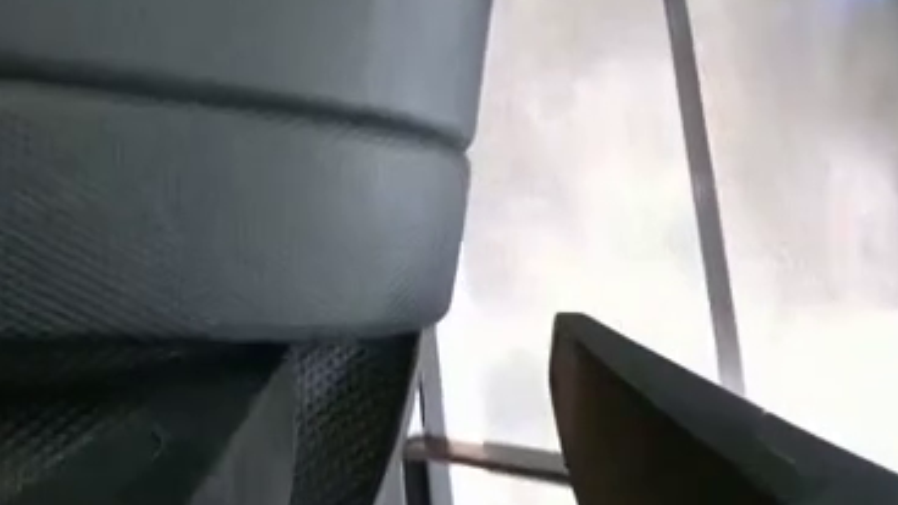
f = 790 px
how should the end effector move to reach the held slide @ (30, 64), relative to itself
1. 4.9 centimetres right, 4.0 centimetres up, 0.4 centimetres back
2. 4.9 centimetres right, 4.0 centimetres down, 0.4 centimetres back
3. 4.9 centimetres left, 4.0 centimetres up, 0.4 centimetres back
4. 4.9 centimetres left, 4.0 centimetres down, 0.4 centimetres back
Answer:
3. 4.9 centimetres left, 4.0 centimetres up, 0.4 centimetres back
